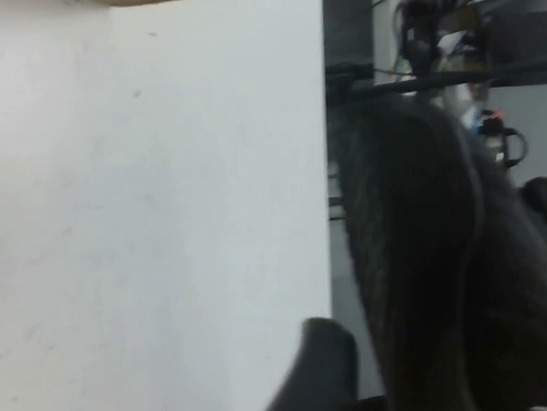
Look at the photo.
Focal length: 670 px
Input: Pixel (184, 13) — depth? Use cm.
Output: 50.7 centimeters from the camera.
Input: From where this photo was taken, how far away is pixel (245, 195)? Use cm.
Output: Maybe 59.1 centimeters.
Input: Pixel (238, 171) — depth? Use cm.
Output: Around 58.1 centimeters.
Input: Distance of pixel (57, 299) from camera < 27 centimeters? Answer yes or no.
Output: No
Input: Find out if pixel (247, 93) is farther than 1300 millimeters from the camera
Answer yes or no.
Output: No
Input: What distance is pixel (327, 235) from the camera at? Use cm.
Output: About 80.2 centimeters.
